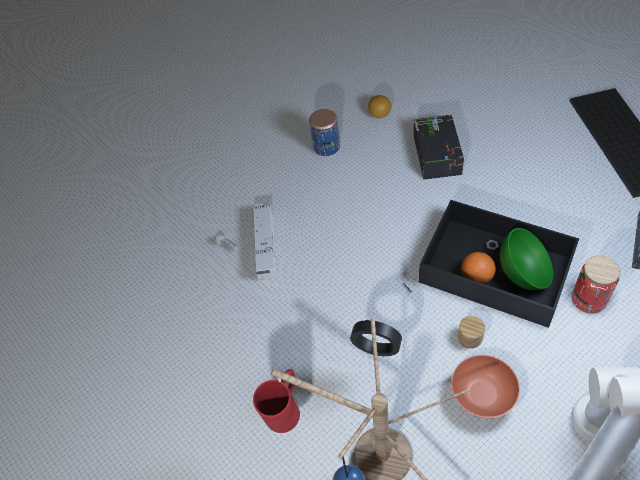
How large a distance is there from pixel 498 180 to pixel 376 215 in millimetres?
326

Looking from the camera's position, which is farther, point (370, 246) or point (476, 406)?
point (370, 246)

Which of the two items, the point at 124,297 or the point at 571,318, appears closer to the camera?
the point at 571,318

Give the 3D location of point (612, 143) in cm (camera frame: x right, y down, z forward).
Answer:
(75.0, -24.8, 172.2)

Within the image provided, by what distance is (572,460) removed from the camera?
1.29m

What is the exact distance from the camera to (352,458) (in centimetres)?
133.1

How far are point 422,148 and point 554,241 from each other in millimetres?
403

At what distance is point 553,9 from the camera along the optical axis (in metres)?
2.08

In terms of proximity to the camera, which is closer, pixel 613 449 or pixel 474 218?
pixel 613 449

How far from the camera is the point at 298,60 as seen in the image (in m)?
2.06

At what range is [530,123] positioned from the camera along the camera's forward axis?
1.81 metres

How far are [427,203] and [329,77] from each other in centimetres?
55.5

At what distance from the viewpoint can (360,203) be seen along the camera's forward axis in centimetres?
170.5

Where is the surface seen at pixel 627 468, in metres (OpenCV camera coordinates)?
(0.582, 0.432, 1.270)

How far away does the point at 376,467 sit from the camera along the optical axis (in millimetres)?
1302

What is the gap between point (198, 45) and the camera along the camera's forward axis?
2.15m

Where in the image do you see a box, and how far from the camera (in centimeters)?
(264, 241), 161.5 centimeters

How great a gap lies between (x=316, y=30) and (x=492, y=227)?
934 millimetres
